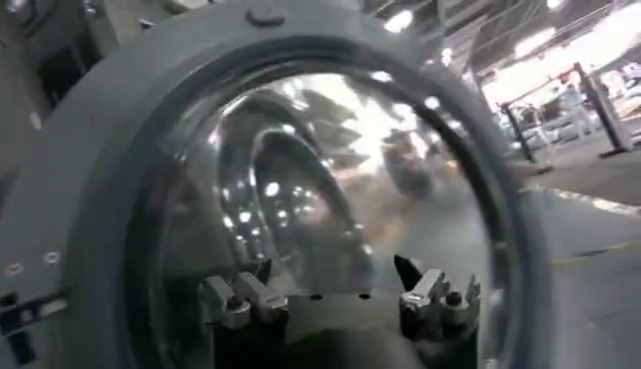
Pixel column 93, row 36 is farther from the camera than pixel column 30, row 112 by 123 mm.
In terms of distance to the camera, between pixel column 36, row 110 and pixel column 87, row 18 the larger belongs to pixel column 87, row 18.
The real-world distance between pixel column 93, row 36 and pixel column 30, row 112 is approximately 179 mm.
